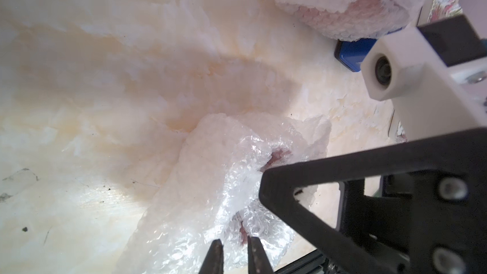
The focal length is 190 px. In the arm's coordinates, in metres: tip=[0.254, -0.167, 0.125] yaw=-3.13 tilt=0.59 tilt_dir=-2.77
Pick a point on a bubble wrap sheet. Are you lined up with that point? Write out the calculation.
Bubble wrap sheet: at (329, 6)
Spot straight below the gripper: (170, 173)
Error right in the image: about 0.110 m
Error up in the image: about 0.130 m
Image right, in the arm's axes = (cos(yaw), sin(yaw)) = (cos(-3.13), sin(-3.13)) = (-1.000, -0.012)
Image up, in the arm's axes = (-sin(yaw), cos(yaw)) = (0.012, -1.000)
Move = error right * image right + error up * image up = 0.110 * (-1.000, -0.012) + 0.130 * (0.012, -1.000) = (-0.108, -0.131) m
New position = tip + move = (0.254, -0.167) + (-0.108, -0.131) = (0.146, -0.298) m
Distance to move = sqrt((-0.108)^2 + (-0.131)^2) = 0.170 m
Lined up (within 0.02 m)? 0.170 >= 0.02, so no
